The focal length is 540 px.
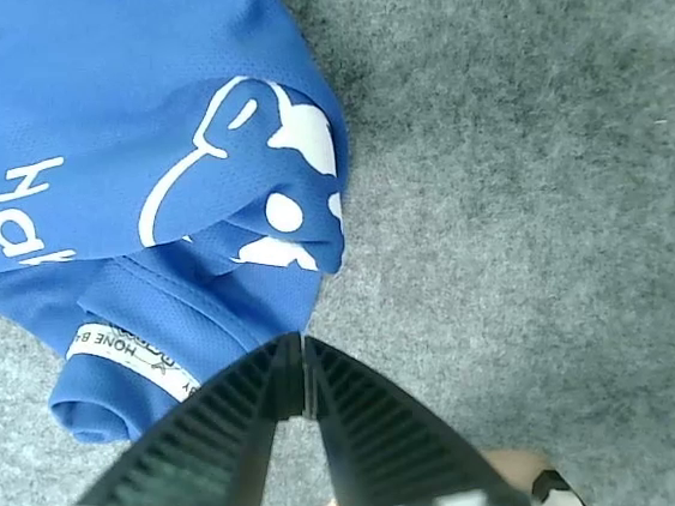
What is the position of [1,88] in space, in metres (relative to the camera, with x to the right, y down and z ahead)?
(-0.097, -0.048, 0.157)

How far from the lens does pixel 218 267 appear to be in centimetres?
18.6

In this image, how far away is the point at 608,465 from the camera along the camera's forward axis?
0.23 metres

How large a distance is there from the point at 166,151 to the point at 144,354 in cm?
7.4

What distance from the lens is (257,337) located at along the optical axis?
191 mm

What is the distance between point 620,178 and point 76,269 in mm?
202

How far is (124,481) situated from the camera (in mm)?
84

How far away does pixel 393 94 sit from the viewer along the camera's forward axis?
190 millimetres

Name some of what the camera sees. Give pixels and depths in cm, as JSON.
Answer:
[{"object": "blue shirt", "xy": [133, 122], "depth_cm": 15.3}]

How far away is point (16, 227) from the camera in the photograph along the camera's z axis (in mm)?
152

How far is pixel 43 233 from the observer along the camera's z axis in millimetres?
151

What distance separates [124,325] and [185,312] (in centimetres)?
2.1

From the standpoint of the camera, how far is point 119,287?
0.18 m

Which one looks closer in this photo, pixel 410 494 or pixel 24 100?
pixel 410 494

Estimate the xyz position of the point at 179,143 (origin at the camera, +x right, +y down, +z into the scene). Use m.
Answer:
(-0.042, -0.029, 0.145)

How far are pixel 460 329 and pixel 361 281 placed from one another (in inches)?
1.74

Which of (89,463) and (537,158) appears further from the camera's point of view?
(89,463)

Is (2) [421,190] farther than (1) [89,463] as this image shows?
No
